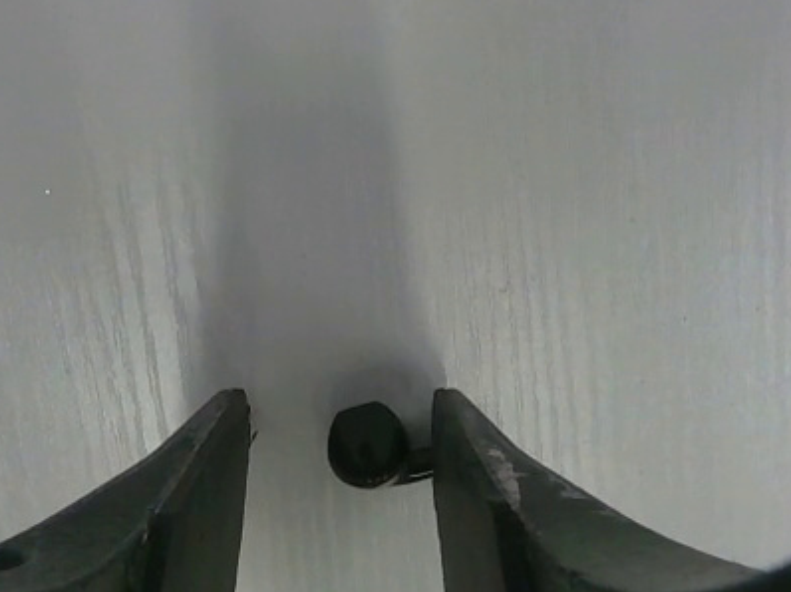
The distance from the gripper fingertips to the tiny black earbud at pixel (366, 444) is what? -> 1.0 cm
